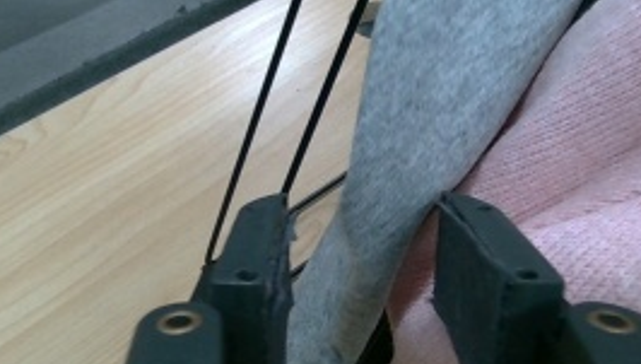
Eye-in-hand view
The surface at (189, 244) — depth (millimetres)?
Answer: about 273 mm
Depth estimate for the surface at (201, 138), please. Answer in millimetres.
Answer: about 322 mm
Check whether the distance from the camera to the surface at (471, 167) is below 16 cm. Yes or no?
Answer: yes
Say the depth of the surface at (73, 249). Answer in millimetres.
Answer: about 272 mm
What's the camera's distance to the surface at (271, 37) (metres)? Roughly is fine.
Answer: about 0.38 m
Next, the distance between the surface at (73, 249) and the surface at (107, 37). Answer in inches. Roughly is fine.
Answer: about 48 in
